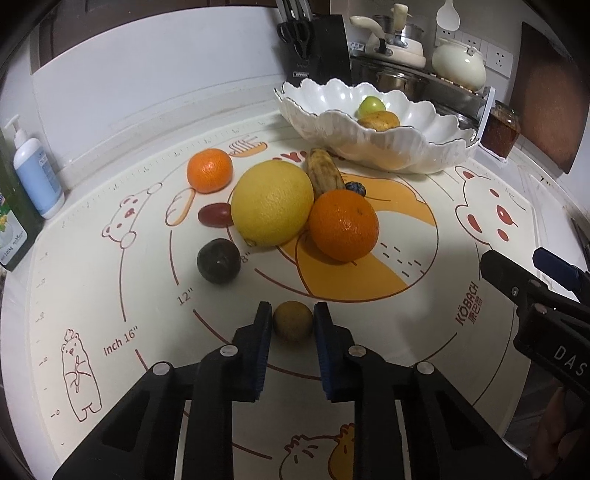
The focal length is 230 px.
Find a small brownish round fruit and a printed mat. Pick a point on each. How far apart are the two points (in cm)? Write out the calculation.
Small brownish round fruit: at (292, 320), depth: about 11.0 cm
Printed mat: at (424, 318), depth: about 12.6 cm
Offset in the image plane: about 8.7 cm
Depth offset = 12.6 - 11.0 = 1.6 cm
Straight-line distance = sqrt(offset in the image plane^2 + depth offset^2) = sqrt(8.7^2 + 1.6^2) = 8.8 cm
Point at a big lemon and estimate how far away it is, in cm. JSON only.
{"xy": [272, 203], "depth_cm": 12.9}
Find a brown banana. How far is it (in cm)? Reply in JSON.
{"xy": [325, 172], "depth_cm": 18.4}
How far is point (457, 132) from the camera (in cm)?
23.9
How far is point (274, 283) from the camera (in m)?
0.144
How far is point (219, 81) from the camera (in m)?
0.346
